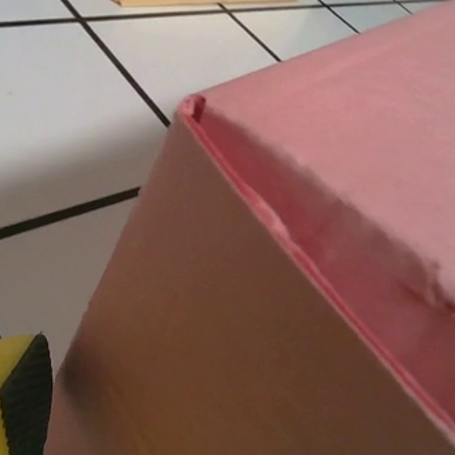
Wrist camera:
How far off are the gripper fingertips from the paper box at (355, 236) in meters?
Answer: 0.05 m.
